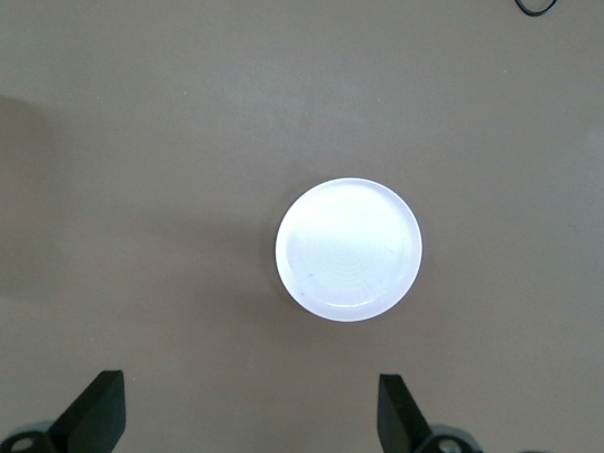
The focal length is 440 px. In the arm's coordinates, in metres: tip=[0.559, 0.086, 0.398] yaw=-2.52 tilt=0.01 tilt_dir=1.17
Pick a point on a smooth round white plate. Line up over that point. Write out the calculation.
Smooth round white plate: pixel (349, 248)
Where the gripper would land: (275, 234)
Offset right in the image ≈ 0.094 m
Offset up in the image ≈ -0.018 m
Image right, in the arm's axes = (cos(yaw), sin(yaw)) = (cos(-2.52), sin(-2.52)) = (-0.813, -0.582)
Image up, in the arm's axes = (-sin(yaw), cos(yaw)) = (0.582, -0.813)
Move = offset right × image right + offset up × image up = 0.094 × (-0.813, -0.582) + (-0.018) × (0.582, -0.813) = (-0.087, -0.040) m
New position = tip + move = (0.559, 0.086) + (-0.087, -0.040) = (0.472, 0.046) m
Length of the move = √((-0.087)² + (-0.040)²) = 0.096 m
Lined up before moving (within 0.02 m)? 0.096 ≥ 0.02, so no
